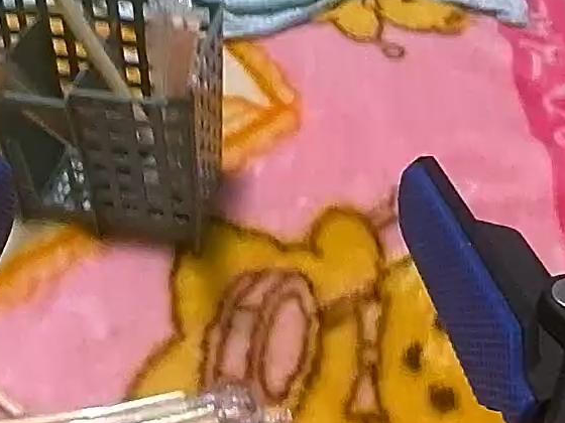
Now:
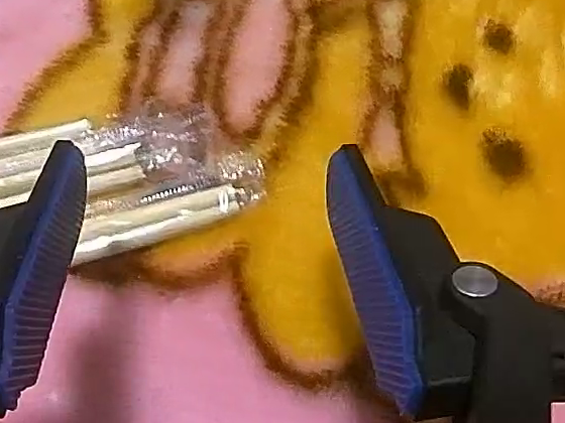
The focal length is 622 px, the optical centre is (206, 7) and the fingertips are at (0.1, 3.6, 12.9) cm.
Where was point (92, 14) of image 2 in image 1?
[174, 319]
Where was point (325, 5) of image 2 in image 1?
[327, 310]
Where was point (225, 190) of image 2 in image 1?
out of view
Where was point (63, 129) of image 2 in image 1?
[165, 396]
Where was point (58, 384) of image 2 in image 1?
out of view
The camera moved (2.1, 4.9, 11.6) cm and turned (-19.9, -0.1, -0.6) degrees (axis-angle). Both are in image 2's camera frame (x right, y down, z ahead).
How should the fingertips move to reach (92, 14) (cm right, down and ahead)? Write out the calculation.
In image 1: (174, 319)
Lens distortion: large, but it has little effect on this depth
With the camera's turn undone = (174, 319) rotated by (19.9, 0.1, 0.6) degrees = (176, 80)
Shift in x = 176 − 92 = 84 px
Pixels from centre = 176 − 206 = -30 px
Depth = (focal length × move right − pixels from centre × move ahead) ÷ shift = (622 × 2.1 − (-30) × 11.6) ÷ 84 = (1306.2 − (-348)) ÷ 84 = 1654.2 ÷ 84 = 19.7 cm
Right of the camera = (x − centre x) × depth ÷ focal length = (92 − 206) × 19.7 ÷ 622 = -3.6 cm
Down from the camera = (y − centre y) × depth ÷ focal length = (14 − 7) × 19.7 ÷ 622 = 0.2 cm
From the fingertips = (right, down, depth) − fingertips = (-3.6, 0.2, 19.7) − (0.1, 3.6, 12.9) = (-3.7, -3.4, 6.8) cm
Between the fingers? no
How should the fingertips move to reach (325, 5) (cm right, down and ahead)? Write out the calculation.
In image 1: (327, 310)
Lens distortion: too large to triangulate
Depth ≈ 20.3 cm
Right of the camera = (x − centre x) × depth ÷ focal length = (325 − 206) × 20.3 ÷ 622 = 3.9 cm
Down from the camera = (y − centre y) × depth ÷ focal length = (5 − 7) × 20.3 ÷ 622 = -0.1 cm
From the fingertips = (right, down, depth) − fingertips = (3.9, -0.1, 20.3) − (0.1, 3.6, 12.9) = (3.8, -3.7, 7.4) cm
Between the fingers? no
